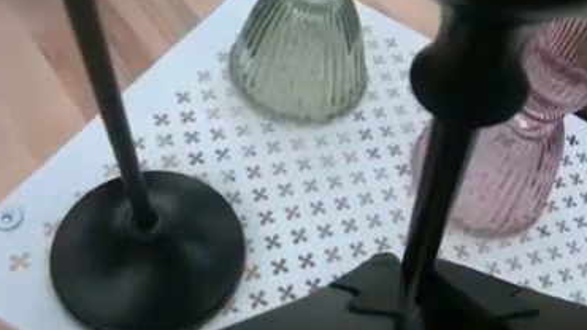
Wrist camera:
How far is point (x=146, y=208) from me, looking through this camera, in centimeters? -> 17.3 cm
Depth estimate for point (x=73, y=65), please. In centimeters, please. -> 44.8 cm
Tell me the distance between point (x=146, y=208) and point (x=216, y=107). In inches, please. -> 3.3 in
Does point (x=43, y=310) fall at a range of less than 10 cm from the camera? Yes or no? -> no
